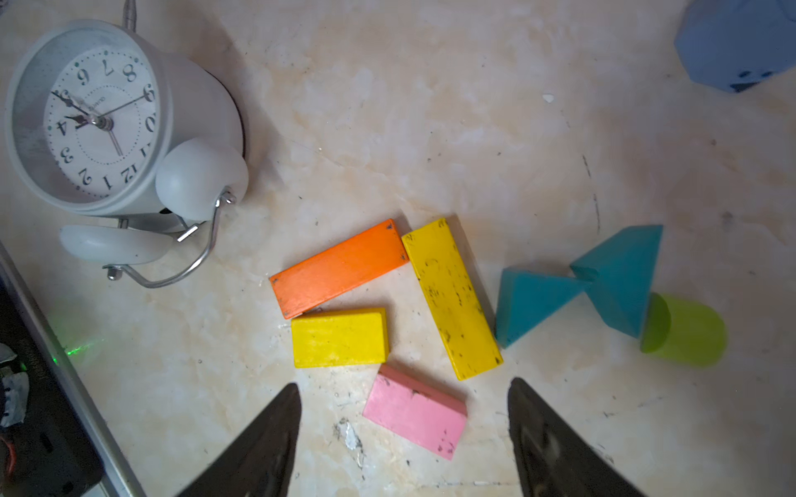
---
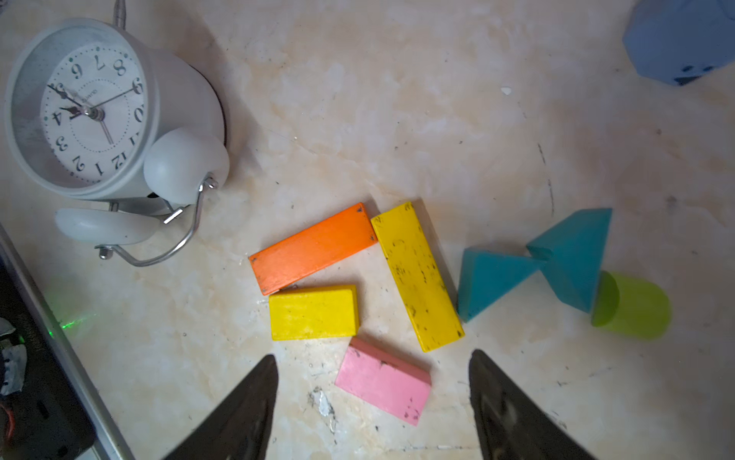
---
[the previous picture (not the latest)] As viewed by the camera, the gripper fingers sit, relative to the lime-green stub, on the left.
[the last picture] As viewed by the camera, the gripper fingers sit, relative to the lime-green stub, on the left.
